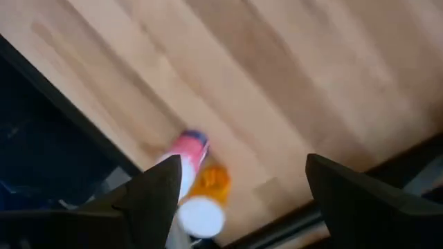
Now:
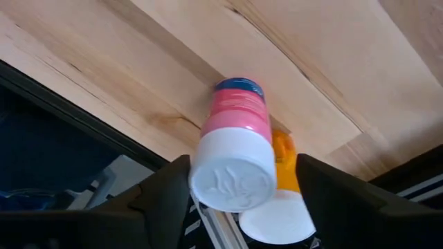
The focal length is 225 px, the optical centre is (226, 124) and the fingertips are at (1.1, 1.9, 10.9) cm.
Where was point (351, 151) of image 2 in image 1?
[268, 190]
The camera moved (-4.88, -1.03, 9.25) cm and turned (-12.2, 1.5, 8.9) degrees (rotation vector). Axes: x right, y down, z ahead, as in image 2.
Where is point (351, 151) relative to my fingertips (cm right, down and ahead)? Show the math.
Same point in image 1: (268, 190)
Lens distortion: small
With the camera's turn undone = (268, 190) rotated by (12.2, -1.5, -8.9) degrees = (266, 134)
Shift in x = 266 − 351 = -85 px
Pixels from centre = 266 − 226 = 40 px
Depth = (focal length × move right − pixels from centre × move ahead) ÷ shift = (225 × (-4.88) − 40 × 9.25) ÷ (-85) = (-1098 − 370) ÷ (-85) = -1468 ÷ (-85) = 17.3 cm
Right of the camera = (x − centre x) × depth ÷ focal length = (351 − 226) × 17.3 ÷ 225 = 9.6 cm
Down from the camera = (y − centre y) × depth ÷ focal length = (151 − 124) × 17.3 ÷ 225 = 2.1 cm
Offset = (right, down, depth) − fingertips = (9.6, 2.1, 17.3) − (1.1, 1.9, 10.9) = (8.5, 0.2, 6.4) cm
Between the fingers? no
